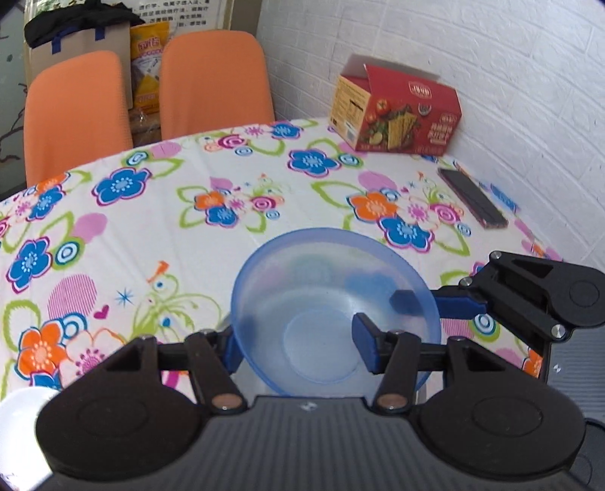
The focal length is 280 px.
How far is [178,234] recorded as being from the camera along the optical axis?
0.27m

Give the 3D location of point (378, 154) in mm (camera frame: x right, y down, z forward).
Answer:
(118, -173, 472)

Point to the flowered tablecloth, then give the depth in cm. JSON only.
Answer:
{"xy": [151, 234], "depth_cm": 26.3}

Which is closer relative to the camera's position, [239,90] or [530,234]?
[530,234]

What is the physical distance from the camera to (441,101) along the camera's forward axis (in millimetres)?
436

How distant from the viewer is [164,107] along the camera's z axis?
0.66m

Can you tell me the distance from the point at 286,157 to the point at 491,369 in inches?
15.52

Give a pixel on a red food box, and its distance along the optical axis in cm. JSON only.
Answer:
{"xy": [397, 113], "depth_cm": 42.2}

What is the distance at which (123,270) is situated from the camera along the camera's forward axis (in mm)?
228

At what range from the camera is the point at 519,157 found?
1.358 feet

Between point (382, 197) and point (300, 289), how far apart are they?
10.91 inches

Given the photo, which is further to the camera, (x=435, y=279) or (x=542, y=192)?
(x=542, y=192)

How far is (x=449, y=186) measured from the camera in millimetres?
453

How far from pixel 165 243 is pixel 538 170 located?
609 millimetres

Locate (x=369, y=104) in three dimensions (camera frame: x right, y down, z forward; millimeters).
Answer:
(89, -232, 395)

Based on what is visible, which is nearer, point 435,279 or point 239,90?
point 435,279

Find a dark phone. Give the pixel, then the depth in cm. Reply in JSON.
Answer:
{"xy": [473, 198], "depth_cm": 42.8}

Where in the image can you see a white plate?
[19,416]

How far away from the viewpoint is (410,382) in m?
0.07

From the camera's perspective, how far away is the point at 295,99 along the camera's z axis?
94.9 centimetres

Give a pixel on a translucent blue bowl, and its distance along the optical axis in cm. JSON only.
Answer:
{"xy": [321, 302], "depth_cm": 14.9}
